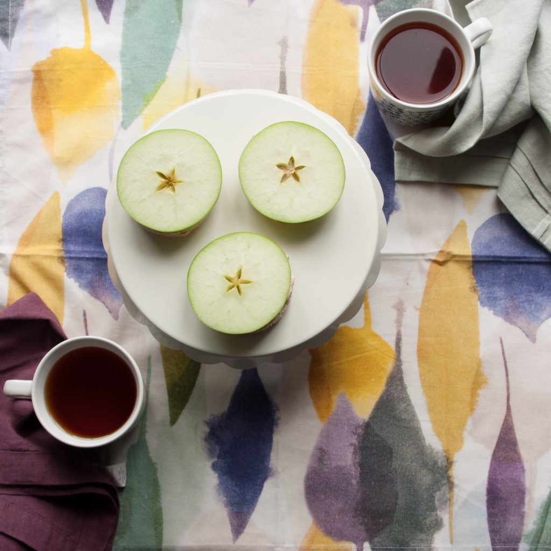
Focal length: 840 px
Q: How wide should I open the fingers to get around the white cake stand, in m? Leave out the unit.
A: 0.198
Q: What's the z-distance of the green apple slice seen at (169, 181) from the camera, in m? Leave out the unit.
A: 0.577
Q: the green apple slice seen at (169, 181) how wide
In m, please. Leave out the unit.
A: 0.073
Q: What would you say the width of the white teacup seen at (464, 52) is, in m? Leave out the unit.
A: 0.083
Q: How far away from the viewer does the white cake stand sit, in m? Leave out the unit.
A: 0.594
